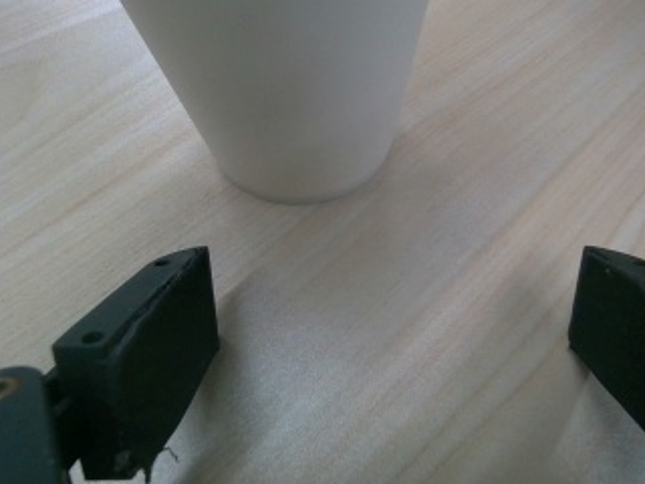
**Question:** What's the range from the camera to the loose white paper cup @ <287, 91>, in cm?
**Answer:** Its depth is about 8.6 cm.

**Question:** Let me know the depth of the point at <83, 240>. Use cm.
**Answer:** Approximately 12.2 cm.

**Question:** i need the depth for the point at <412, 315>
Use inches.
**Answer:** Estimated at 4.1 in.

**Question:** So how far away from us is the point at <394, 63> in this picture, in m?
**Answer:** Roughly 0.093 m from the viewpoint.

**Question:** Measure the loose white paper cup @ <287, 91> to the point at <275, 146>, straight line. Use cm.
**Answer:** They're about 1.8 cm apart.

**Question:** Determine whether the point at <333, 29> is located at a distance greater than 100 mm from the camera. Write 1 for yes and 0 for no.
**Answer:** 0

